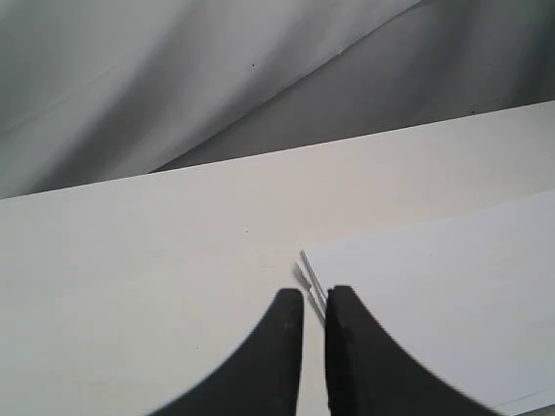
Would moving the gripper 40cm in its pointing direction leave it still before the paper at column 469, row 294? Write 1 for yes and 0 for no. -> 0
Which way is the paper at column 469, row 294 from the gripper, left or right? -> right
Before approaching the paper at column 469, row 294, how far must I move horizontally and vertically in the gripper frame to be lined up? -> right 13.3cm and down 13.8cm
